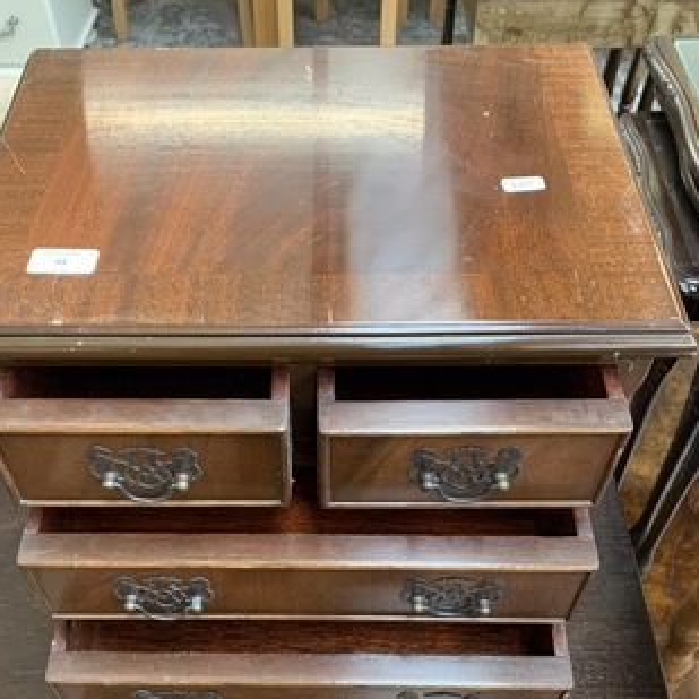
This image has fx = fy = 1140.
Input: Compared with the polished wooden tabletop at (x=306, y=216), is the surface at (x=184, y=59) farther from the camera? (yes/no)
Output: yes
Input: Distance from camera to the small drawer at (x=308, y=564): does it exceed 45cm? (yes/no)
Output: yes
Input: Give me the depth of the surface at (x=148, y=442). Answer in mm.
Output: 810mm
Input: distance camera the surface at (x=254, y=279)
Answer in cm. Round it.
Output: 81cm
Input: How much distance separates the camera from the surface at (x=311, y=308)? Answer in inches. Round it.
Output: 31in
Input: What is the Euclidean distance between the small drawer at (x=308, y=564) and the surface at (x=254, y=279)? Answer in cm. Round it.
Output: 22cm
